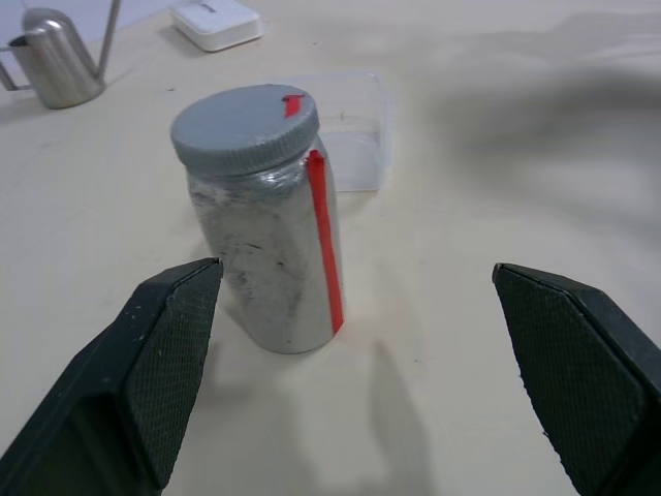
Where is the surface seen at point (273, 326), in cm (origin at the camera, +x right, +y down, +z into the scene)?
(-2.5, 3.3, 17.7)

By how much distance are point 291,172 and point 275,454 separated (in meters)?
0.115

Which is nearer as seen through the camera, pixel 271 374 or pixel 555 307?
pixel 555 307

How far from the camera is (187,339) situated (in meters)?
0.079

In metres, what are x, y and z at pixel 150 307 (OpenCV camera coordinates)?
(-0.031, 0.010, 0.070)

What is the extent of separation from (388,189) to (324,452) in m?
0.185

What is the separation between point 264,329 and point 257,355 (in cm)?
2.8

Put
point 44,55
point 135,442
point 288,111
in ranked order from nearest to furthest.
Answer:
point 135,442, point 288,111, point 44,55

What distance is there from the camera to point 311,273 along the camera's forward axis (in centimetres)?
16.1

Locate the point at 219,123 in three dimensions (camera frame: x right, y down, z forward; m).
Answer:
(-0.037, -0.042, 0.135)

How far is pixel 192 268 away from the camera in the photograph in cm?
9.0

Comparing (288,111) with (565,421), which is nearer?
(565,421)

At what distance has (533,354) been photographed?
84mm

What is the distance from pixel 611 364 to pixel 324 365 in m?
0.145

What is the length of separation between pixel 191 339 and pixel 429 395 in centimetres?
12.8

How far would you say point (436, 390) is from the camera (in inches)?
7.04

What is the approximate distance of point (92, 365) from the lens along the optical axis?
2.39 inches

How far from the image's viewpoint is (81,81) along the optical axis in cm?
44.4

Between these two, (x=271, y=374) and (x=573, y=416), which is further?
(x=271, y=374)

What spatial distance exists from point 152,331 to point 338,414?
0.423ft

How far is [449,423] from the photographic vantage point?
0.548 feet

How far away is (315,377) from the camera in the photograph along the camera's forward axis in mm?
190

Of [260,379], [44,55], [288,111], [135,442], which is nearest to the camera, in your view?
[135,442]
